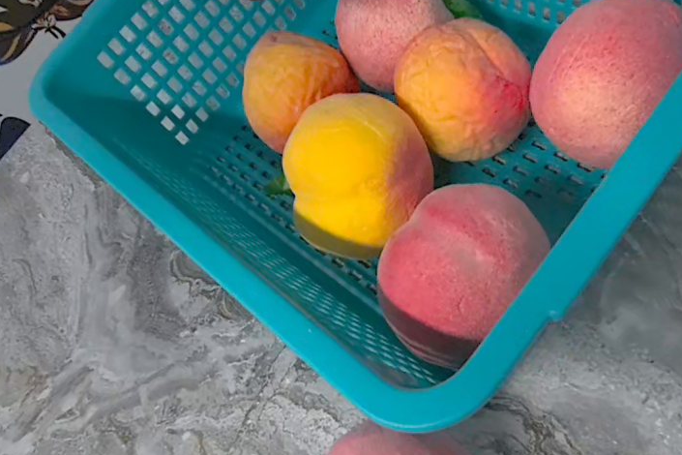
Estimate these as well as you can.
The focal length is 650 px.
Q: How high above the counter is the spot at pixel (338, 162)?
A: 74 millimetres.
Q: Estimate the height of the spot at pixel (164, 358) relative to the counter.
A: 0 millimetres.
